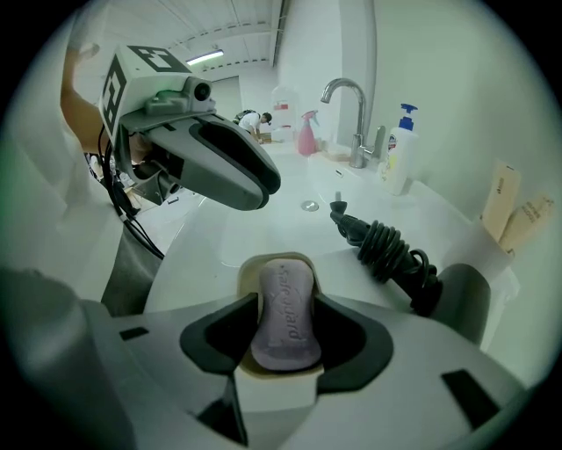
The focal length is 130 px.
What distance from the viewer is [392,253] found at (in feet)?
0.336

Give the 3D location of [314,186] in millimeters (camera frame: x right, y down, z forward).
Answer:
(148, -179, 587)

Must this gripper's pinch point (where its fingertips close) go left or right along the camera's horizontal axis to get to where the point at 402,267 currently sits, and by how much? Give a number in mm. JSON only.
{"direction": "right", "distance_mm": 117}

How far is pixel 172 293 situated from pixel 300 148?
0.743 metres

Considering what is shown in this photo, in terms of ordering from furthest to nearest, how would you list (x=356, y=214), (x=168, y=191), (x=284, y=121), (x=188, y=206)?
1. (x=188, y=206)
2. (x=284, y=121)
3. (x=356, y=214)
4. (x=168, y=191)

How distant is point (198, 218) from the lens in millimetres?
209

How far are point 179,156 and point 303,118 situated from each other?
0.691 metres

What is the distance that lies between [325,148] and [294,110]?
1.138 meters

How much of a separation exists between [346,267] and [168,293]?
0.675 feet

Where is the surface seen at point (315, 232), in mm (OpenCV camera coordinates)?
(99, 20, 390)

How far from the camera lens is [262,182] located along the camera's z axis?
0.123 meters

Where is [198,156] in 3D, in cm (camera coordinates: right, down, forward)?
(-5.5, -4.5, 7.2)

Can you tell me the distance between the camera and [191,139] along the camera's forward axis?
0.249 feet

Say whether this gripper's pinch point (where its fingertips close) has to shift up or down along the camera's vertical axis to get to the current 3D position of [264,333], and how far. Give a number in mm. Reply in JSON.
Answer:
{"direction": "down", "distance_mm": 27}

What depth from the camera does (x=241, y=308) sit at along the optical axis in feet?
0.250

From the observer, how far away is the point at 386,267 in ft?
0.341

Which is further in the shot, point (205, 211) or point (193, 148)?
point (205, 211)

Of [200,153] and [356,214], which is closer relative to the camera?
[200,153]

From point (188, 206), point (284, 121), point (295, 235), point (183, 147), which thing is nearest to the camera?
point (183, 147)

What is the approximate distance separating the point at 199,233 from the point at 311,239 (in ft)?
0.920

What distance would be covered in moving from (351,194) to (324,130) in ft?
1.836

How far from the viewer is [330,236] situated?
377 millimetres

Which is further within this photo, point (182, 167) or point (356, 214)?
point (356, 214)

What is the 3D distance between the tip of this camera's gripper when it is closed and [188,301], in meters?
0.093

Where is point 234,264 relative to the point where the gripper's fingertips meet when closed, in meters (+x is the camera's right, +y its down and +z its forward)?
(-0.057, -0.002, 0.060)

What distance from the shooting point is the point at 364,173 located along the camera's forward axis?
14.20 inches

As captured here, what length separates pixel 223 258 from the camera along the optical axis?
16.9cm
